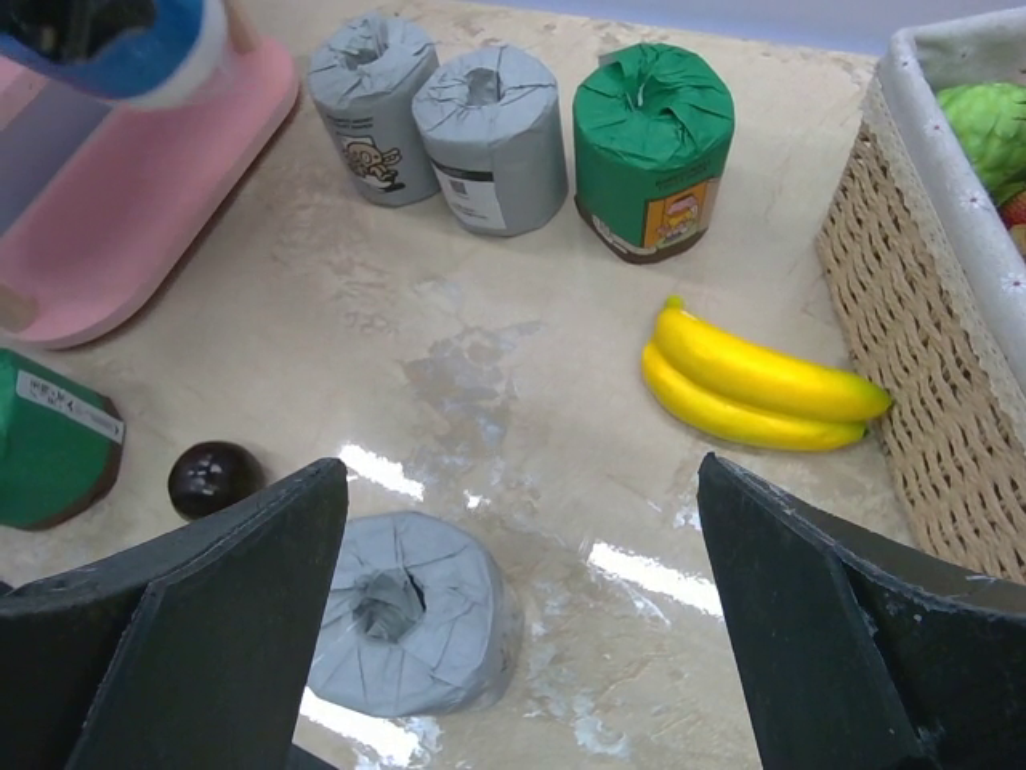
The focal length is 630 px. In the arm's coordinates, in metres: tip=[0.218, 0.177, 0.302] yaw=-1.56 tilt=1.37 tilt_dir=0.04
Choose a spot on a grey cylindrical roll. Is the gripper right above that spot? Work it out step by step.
Grey cylindrical roll: at (486, 111)
Spot straight below the gripper: (593, 635)
Offset right in the picture ≈ -0.052 m
Offset up in the picture ≈ 0.342 m
Picture right, in the arm's axes = (cos(yaw), sin(yaw)) = (cos(-1.56), sin(-1.56)) = (0.011, -1.000)
Picture up, in the arm's axes = (-sin(yaw), cos(yaw)) = (1.000, 0.011)
Move = offset right × picture right + offset up × picture up = -0.052 × (0.011, -1.000) + 0.342 × (1.000, 0.011) = (0.341, 0.056) m
Target = tip + move = (0.218, 0.177) + (0.341, 0.056) = (0.559, 0.233) m
Distance to move = √(0.341² + 0.056²) = 0.346 m
Lined up (within 0.02 m)? 0.346 ≥ 0.02, so no
